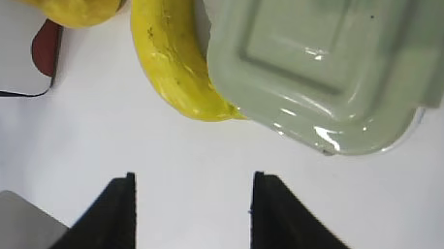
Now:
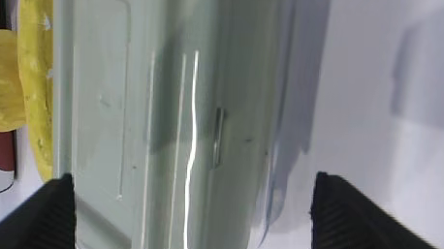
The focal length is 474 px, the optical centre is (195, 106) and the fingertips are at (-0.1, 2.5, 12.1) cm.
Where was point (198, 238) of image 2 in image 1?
[428, 78]
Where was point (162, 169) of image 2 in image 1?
[408, 17]
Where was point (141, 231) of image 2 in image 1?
[363, 73]
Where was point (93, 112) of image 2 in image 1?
out of view
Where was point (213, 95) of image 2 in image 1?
out of view
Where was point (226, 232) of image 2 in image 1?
[440, 78]
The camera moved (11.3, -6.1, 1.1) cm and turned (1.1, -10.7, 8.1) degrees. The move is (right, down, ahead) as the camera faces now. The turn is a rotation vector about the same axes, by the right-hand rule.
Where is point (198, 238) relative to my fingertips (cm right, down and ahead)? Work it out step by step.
Match in image 1: (428, 78)
Lens distortion: small
With the camera's turn undone = (428, 78) rotated by (-1.1, 10.7, -8.1) degrees = (543, 41)
Disparity in x = 543 - 198 = 345 px
Pixels from centre = 543 - 195 = 348 px
Depth = (focal length · move right - pixels from centre · move ahead) / disparity = (474 · 11.3 - 348 · 1.1) / 345 = (5356.2 - 382.8) / 345 = 4973.4 / 345 = 14.4 cm
Right of the camera = (x - centre x) · depth / focal length = (198 - 195) · 14.4 / 474 = 0.1 cm
Down from the camera = (y - centre y) · depth / focal length = (238 - 106) · 14.4 / 474 = 4.0 cm
Offset = (right, down, depth) - fingertips = (0.1, 4.0, 14.4) - (-0.1, 2.5, 12.1) = (0.2, 1.5, 2.3) cm
Between the fingers? no
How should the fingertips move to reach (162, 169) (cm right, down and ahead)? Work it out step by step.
Match in image 1: (408, 17)
Lens distortion: small
With the camera's turn undone = (408, 17) rotated by (-1.1, 10.7, -8.1) degrees = (508, -22)
Disparity in x = 508 - 162 = 346 px
Pixels from centre = 508 - 195 = 313 px
Depth = (focal length · move right - pixels from centre · move ahead) / disparity = (474 · 11.3 - 313 · 1.1) / 346 = (5356.2 - 344.3) / 346 = 5011.9 / 346 = 14.5 cm
Right of the camera = (x - centre x) · depth / focal length = (162 - 195) · 14.5 / 474 = -1.0 cm
Down from the camera = (y - centre y) · depth / focal length = (169 - 106) · 14.5 / 474 = 1.9 cm
Offset = (right, down, depth) - fingertips = (-1.0, 1.9, 14.5) - (-0.1, 2.5, 12.1) = (-0.9, -0.6, 2.4) cm
Between the fingers? no
